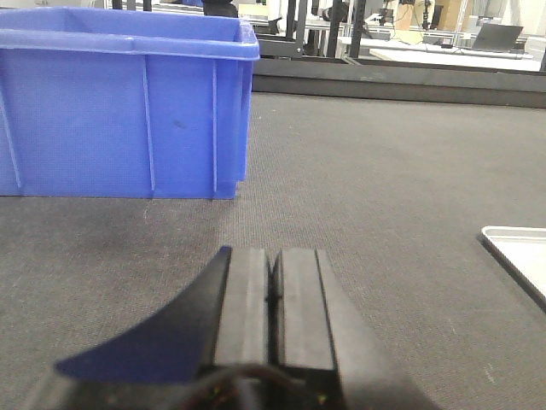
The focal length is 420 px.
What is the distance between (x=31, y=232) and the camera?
389 millimetres

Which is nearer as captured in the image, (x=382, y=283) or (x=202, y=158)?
(x=382, y=283)

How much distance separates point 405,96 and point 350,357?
1.034m

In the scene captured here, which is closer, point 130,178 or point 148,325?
point 148,325

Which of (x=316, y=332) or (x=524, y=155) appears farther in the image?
(x=524, y=155)

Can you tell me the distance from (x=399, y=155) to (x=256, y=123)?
262 mm

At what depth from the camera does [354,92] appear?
1016 mm

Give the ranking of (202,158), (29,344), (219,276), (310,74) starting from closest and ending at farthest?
1. (219,276)
2. (29,344)
3. (202,158)
4. (310,74)

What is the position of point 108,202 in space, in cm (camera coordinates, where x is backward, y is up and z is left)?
(-45.1, -1.8, 16.3)

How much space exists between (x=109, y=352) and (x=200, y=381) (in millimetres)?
19

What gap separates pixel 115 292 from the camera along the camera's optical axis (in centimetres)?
32.2

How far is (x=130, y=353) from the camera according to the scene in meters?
0.070

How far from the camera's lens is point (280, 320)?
8.7 centimetres

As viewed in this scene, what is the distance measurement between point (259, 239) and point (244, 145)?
109 millimetres

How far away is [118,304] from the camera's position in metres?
0.311

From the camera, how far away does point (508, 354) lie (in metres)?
0.295

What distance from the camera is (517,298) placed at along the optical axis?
35.6cm

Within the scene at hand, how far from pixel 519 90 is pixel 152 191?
0.964 m

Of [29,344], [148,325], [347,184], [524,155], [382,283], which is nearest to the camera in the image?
[148,325]

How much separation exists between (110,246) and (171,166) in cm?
11.0

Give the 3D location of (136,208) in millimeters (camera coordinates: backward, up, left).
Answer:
(-444, -24, 132)

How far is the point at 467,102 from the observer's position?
103.6 cm

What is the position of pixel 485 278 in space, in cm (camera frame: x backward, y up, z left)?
(-38.0, -8.2, -19.9)
